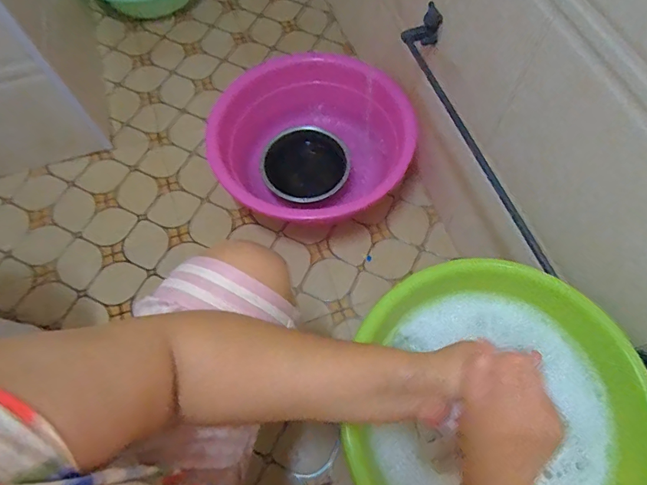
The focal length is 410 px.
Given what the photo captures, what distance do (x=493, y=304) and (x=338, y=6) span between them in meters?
1.058

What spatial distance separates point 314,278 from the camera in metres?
0.921

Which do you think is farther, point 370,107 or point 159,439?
point 370,107

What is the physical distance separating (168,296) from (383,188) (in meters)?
0.527

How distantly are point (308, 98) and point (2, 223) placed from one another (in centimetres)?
78.2

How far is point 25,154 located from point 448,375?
1191 millimetres

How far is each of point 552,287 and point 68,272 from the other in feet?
3.140

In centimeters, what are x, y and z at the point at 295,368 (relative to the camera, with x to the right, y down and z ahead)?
(-2.3, 10.6, 35.3)

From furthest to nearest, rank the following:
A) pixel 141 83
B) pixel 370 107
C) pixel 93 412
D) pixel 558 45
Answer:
pixel 141 83 > pixel 370 107 > pixel 558 45 > pixel 93 412

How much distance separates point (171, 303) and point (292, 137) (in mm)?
659

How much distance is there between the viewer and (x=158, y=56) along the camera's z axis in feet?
3.946

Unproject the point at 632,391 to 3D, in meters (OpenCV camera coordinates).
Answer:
(0.346, 0.167, 0.446)

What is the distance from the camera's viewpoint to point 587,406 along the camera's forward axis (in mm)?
470

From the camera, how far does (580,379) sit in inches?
19.02

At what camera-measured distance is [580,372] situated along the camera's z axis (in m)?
0.485

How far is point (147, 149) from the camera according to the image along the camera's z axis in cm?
107.2

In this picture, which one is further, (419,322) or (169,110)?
(169,110)

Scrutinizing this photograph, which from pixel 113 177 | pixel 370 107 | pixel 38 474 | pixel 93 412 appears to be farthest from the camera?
pixel 113 177

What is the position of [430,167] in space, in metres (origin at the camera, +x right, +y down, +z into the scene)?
(0.253, -0.176, 0.957)

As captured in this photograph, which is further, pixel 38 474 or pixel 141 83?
pixel 141 83

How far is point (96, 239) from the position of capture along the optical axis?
38.51 inches

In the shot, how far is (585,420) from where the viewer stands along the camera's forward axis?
1.528 feet

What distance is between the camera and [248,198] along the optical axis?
3.167ft
